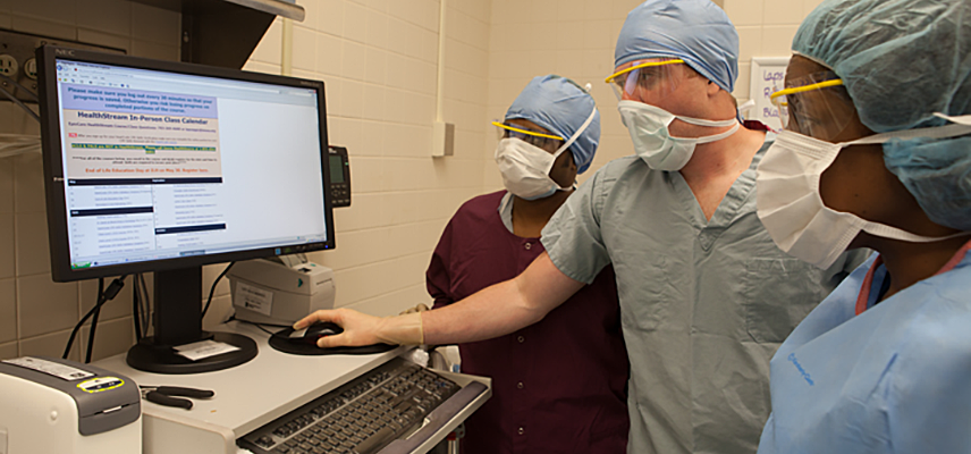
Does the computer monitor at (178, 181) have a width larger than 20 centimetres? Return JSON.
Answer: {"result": true}
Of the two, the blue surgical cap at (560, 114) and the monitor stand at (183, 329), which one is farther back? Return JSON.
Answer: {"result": "blue surgical cap"}
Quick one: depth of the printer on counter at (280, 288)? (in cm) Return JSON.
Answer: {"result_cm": 144.0}
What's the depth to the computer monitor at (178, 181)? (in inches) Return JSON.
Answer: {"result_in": 46.1}
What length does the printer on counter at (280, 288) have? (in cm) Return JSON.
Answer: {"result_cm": 20.3}
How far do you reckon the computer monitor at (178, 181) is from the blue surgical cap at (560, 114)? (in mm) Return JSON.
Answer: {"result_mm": 773}
